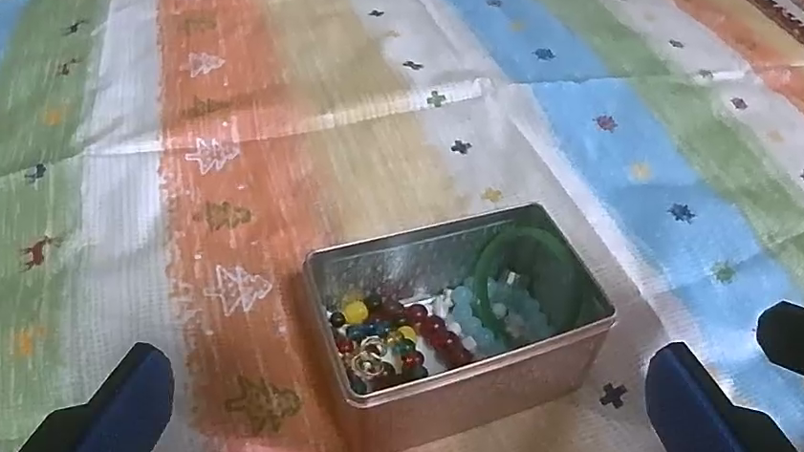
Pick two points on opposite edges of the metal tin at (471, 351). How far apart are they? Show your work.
Physical size ≈ 11.0 cm
Edges: (439, 224), (490, 421)
Size in the image = √((490 − 439)² + (421 − 224)²) = 203 px
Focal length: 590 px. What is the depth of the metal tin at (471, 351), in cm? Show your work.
Depth = focal length × physical size / size in the image = 590 × 11.0 / 203 = 32.0 cm
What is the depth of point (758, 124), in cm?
52.5
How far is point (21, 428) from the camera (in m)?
0.254
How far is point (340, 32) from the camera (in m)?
0.570
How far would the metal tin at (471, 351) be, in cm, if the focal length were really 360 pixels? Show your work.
Depth = focal length × physical size / size in the image = 360 × 11.0 / 203 = 19.5 cm
